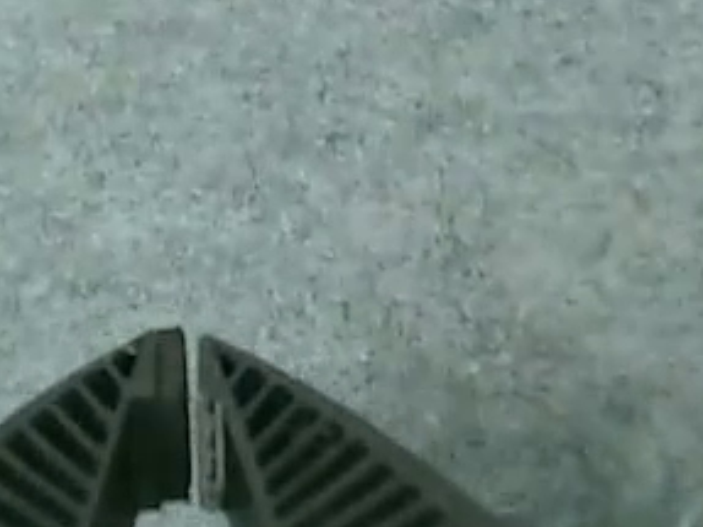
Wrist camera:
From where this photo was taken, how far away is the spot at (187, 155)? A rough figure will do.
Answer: about 33 cm
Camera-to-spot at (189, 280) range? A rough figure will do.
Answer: about 30 cm
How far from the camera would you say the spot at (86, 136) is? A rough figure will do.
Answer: about 33 cm
